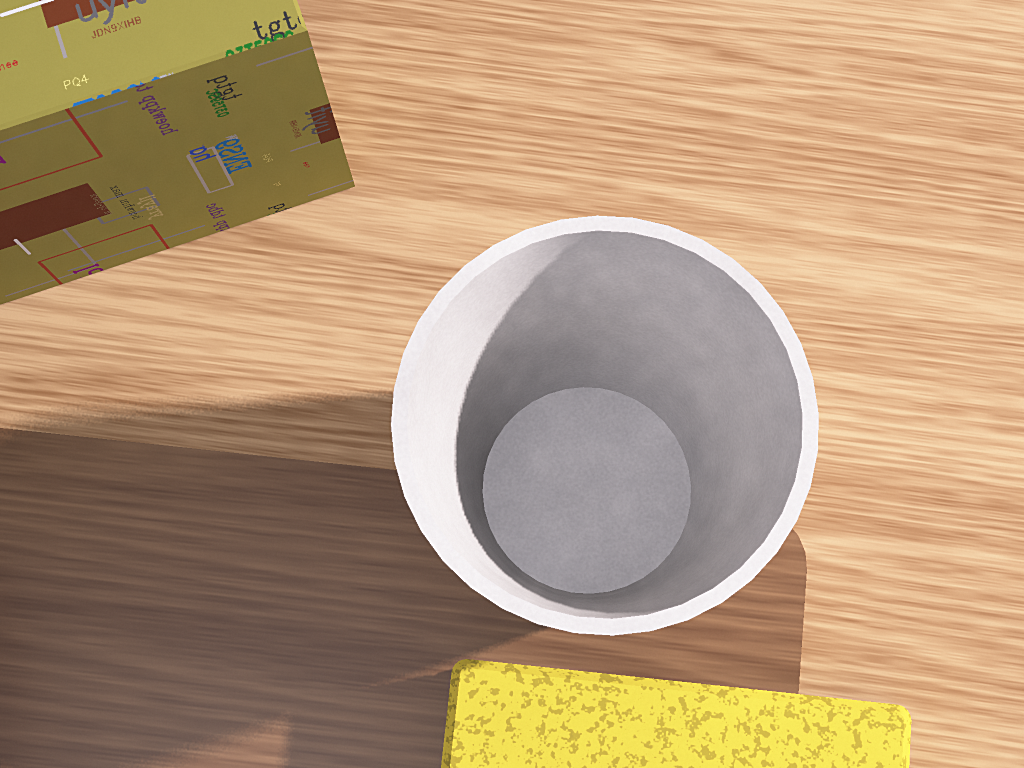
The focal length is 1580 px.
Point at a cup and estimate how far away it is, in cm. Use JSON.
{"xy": [605, 425], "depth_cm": 38.5}
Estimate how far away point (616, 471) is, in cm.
38.2
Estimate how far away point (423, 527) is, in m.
0.29
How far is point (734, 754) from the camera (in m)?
0.34
